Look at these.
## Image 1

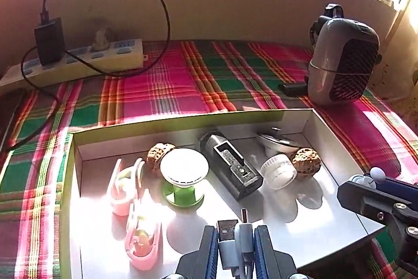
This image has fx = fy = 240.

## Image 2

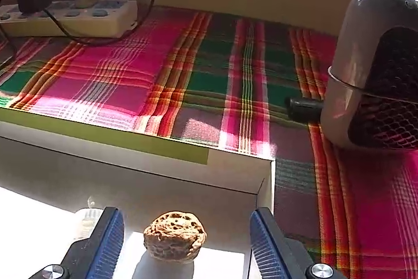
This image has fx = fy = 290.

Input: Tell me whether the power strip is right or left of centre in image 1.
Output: Left
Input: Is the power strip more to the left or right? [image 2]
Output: Left
